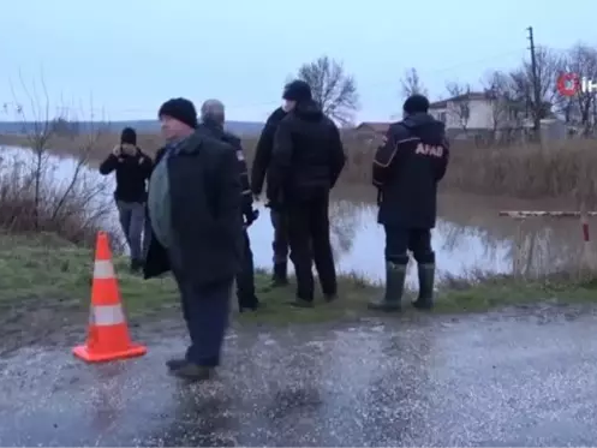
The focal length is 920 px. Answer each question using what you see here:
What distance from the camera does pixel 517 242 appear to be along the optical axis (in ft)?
47.1

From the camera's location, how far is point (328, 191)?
7931 mm

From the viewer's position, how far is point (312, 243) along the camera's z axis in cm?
804

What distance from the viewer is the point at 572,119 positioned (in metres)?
72.9

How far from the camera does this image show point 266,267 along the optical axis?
1219cm

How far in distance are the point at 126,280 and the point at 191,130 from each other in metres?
3.91

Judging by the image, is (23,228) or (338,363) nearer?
(338,363)

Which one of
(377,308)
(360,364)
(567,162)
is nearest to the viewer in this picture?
(360,364)

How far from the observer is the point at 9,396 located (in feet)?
17.9

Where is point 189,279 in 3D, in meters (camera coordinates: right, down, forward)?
(-0.68, 0.34, 5.69)

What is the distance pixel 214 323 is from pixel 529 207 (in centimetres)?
2704

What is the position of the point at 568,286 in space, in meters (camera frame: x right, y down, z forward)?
(2.74, 0.63, 9.28)

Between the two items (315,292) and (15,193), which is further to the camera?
(15,193)

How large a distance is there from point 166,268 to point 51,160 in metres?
10.4

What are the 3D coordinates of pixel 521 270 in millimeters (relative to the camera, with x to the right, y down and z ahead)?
(2719, 570, 11162)

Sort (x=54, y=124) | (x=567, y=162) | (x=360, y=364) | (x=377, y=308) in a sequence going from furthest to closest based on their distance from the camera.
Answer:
(x=567, y=162) > (x=54, y=124) > (x=377, y=308) > (x=360, y=364)

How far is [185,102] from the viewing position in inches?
232

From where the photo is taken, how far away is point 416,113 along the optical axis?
7.73 metres

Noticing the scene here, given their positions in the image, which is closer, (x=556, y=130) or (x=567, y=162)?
(x=567, y=162)

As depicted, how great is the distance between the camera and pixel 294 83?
769 centimetres

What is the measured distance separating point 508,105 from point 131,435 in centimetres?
6965

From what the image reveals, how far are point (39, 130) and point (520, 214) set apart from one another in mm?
14121

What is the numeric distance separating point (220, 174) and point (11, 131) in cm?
1054
